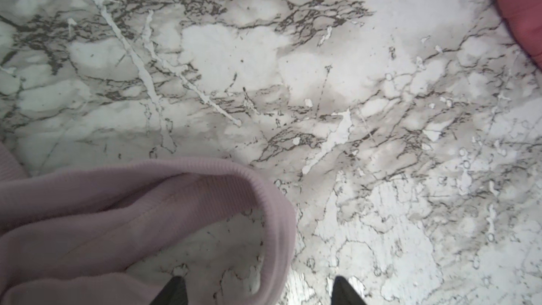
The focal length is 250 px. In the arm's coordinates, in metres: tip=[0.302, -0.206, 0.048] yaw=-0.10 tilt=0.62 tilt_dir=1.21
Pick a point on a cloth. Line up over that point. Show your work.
Cloth: pixel (44, 228)
Going straight down, the gripper lands at: (239, 258)
Error right in the image: about -0.085 m
Error up in the image: about 0.021 m
Image right, in the arm's axes = (cos(yaw), sin(yaw)) = (cos(-0.10), sin(-0.10)) = (0.995, -0.100)
Image up, in the arm's axes = (-sin(yaw), cos(yaw)) = (0.100, 0.995)
Move = error right * image right + error up * image up = -0.085 * (0.995, -0.100) + 0.021 * (0.100, 0.995) = (-0.082, 0.029) m
New position = tip + move = (0.302, -0.206) + (-0.082, 0.029) = (0.220, -0.177) m
Length of the move = sqrt((-0.082)^2 + 0.029^2) = 0.087 m
Lined up to begin with (within 0.02 m)? 0.087 >= 0.02, so no
